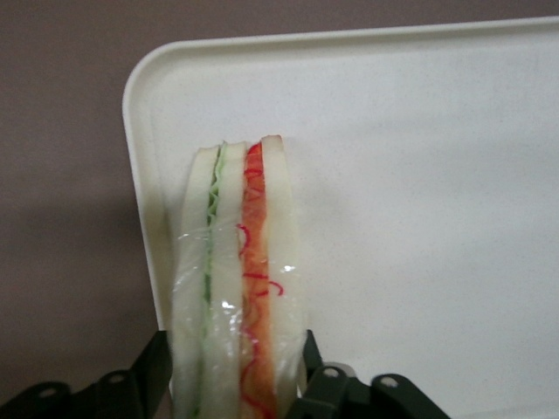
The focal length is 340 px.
If you measured straight from the spot at (154,129) to the spot at (416,267) with a ruler, what would you get?
A. 666mm
B. 89mm
C. 174mm
D. 340mm
Answer:
C.
Give the depth of the spot at (504,216) relative to the camera.
A. 211mm
B. 126mm
Answer:
A.
i need the depth for the spot at (489,15)
A. 194mm
B. 314mm
C. 119mm
D. 73mm
Answer:
A.
I want to know how far the spot at (154,129) is from the camera.
A. 184mm
B. 103mm
Answer:
A.
how far apart the spot at (261,157) and the spot at (495,39)
A. 280mm
B. 153mm
Answer:
B.
How far is the spot at (182,339) away from the spot at (504,216)?
A. 201mm
B. 35mm
C. 112mm
D. 62mm
Answer:
A.
